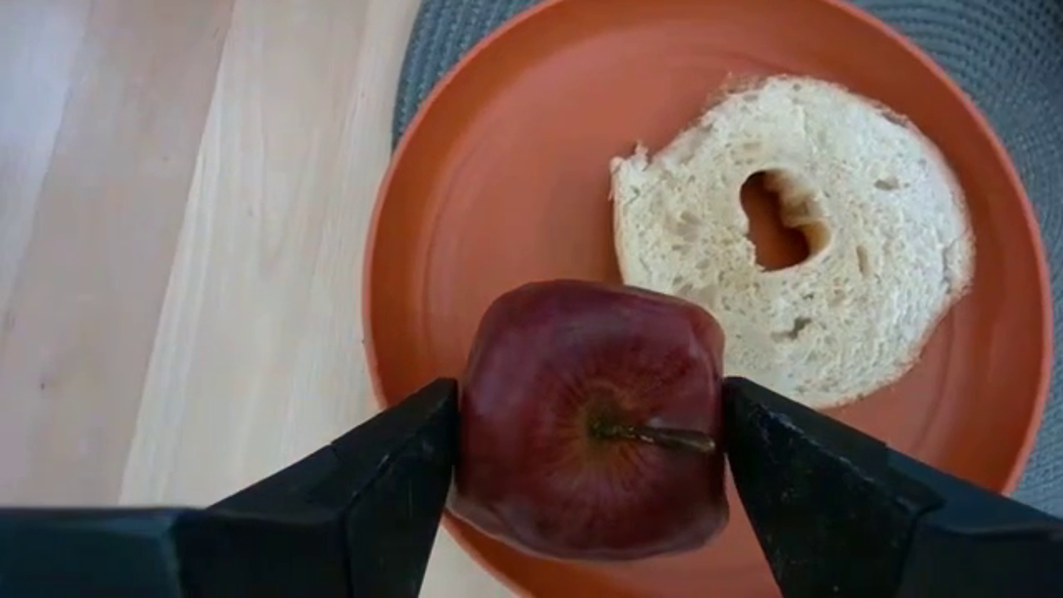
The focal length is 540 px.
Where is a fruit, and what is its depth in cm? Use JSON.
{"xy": [588, 475], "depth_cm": 8.8}
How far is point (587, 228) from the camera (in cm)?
18.0
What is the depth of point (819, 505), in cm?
7.4
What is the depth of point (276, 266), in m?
0.182
